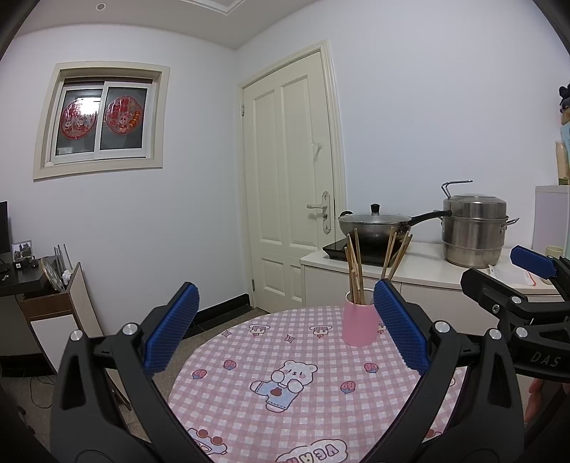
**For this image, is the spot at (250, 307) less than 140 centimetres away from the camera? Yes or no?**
no

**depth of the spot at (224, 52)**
approx. 163 centimetres

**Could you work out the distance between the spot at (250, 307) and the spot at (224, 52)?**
approx. 248 centimetres

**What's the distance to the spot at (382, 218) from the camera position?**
approx. 88 centimetres

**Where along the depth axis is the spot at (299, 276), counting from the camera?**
approx. 154 centimetres

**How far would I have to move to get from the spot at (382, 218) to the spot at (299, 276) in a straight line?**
approx. 84 centimetres

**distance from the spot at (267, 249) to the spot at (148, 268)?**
approx. 93 centimetres

